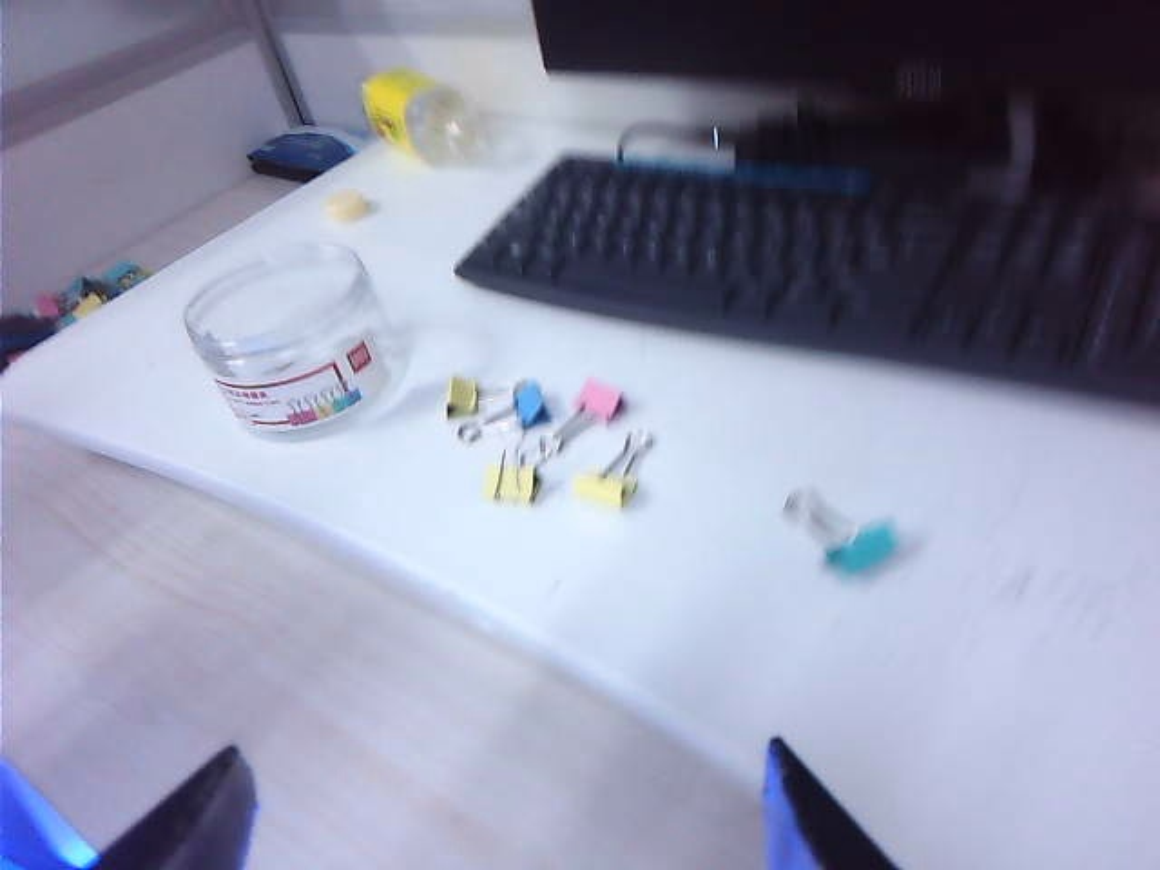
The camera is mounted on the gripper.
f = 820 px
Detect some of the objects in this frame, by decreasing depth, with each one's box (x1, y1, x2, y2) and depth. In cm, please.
- plastic bottle: [362, 69, 482, 165], 67.8 cm
- beige round object: [326, 190, 370, 223], 65.2 cm
- yellow binder clip: [446, 377, 513, 419], 44.6 cm
- black computer monitor: [533, 0, 1160, 98], 43.8 cm
- blue binder clip: [457, 381, 549, 444], 42.6 cm
- clear plastic jar: [185, 245, 402, 435], 42.1 cm
- pink binder clip: [538, 377, 624, 460], 41.9 cm
- yellow binder clip: [484, 448, 540, 504], 39.5 cm
- black keyboard: [457, 158, 1160, 402], 38.8 cm
- yellow binder clip: [573, 430, 654, 508], 36.9 cm
- blue binder clip: [785, 489, 897, 575], 31.3 cm

